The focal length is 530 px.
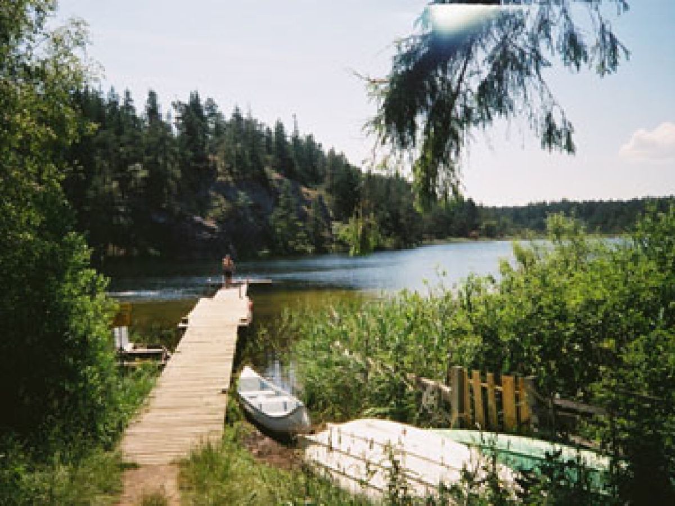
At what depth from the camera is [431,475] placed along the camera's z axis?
5781 millimetres

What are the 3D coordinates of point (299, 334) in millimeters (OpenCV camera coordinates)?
(-1324, 2853, 18545)

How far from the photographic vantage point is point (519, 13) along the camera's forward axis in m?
5.02

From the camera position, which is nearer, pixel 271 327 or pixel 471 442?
pixel 471 442

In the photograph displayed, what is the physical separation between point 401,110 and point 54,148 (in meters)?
5.66

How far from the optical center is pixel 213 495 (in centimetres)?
601

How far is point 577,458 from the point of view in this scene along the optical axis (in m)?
3.61

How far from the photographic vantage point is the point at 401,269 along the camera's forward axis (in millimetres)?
52005

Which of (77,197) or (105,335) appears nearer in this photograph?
(105,335)

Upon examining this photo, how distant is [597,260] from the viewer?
31.3 feet

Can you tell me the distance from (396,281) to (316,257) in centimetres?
3602

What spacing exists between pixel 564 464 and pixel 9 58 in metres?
7.81

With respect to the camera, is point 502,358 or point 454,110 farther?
point 502,358

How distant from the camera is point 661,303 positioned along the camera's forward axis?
687 centimetres

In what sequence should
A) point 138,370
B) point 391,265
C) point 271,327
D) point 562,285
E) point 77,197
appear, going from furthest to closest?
point 77,197 > point 391,265 > point 271,327 > point 138,370 > point 562,285

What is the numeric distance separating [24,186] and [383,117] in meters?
4.87

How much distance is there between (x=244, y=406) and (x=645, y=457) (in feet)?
29.7

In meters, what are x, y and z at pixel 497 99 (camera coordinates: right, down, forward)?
(1.66, -1.59, 5.54)

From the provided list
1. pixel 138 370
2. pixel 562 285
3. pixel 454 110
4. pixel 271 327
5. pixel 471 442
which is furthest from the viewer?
pixel 271 327

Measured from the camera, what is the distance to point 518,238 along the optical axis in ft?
64.5

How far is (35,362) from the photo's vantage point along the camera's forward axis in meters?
7.36

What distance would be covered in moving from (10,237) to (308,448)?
4.81 m

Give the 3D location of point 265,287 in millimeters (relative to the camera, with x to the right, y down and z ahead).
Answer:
(-5047, 2395, 37398)
